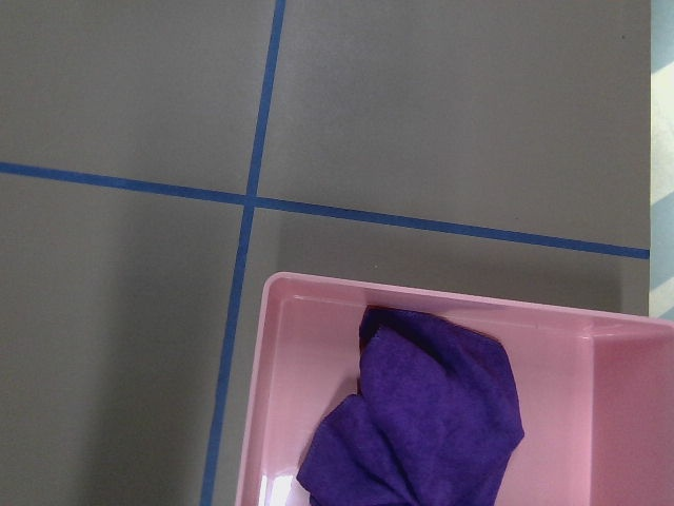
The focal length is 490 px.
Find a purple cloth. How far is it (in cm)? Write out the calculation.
Location: (429, 432)
Endpoints: (346, 398), (506, 465)
Size in the image = √((506 - 346)² + (465 - 398)²) = 173 px
Physical size ≈ 15.0 cm
Distance = focal length × physical size / size in the image = 490 × 15.0 / 173 = 42.5 cm
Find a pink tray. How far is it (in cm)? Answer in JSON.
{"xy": [593, 371], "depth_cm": 46.0}
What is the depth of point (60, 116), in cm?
46.1
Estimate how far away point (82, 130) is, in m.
0.461
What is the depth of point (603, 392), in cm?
44.4
